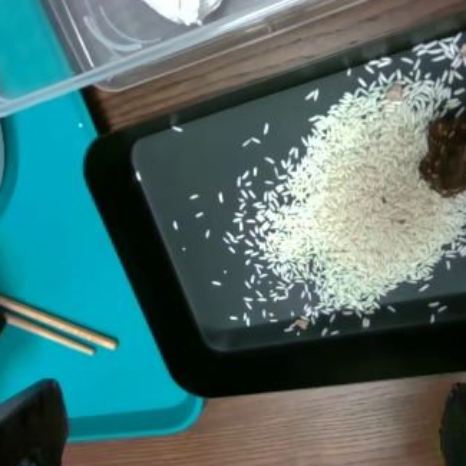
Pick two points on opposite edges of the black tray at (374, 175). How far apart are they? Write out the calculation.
Physical span ≈ 19.7 cm
Edges: (335, 55), (439, 371)
Span in pixels = sqrt((439 - 335)^2 + (371 - 55)^2) = 333 px
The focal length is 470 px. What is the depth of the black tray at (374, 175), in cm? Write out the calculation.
Distance from the camera = focal length * physical span / span in pixels = 470 * 19.7 / 333 = 27.8 cm
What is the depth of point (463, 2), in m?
0.235
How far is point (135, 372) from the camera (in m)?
0.380
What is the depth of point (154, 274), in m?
0.318
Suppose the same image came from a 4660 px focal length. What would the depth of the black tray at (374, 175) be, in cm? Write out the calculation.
Distance from the camera = focal length * physical span / span in pixels = 4660 * 19.7 / 333 = 275.7 cm
